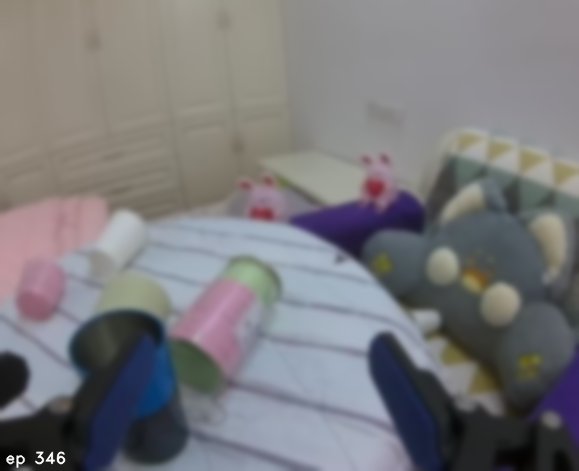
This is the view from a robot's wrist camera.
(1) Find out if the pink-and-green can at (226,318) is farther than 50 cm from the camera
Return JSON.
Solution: {"value": false}
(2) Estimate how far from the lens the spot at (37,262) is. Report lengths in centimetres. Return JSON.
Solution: {"value_cm": 36.2}
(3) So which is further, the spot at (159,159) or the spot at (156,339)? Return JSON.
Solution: {"value": "spot at (159,159)"}
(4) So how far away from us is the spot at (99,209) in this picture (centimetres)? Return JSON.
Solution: {"value_cm": 136.9}
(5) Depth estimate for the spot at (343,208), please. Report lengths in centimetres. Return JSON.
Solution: {"value_cm": 93.9}
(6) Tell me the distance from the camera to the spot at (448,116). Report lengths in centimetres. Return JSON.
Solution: {"value_cm": 106.6}
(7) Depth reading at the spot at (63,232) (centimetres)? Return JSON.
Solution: {"value_cm": 104.8}
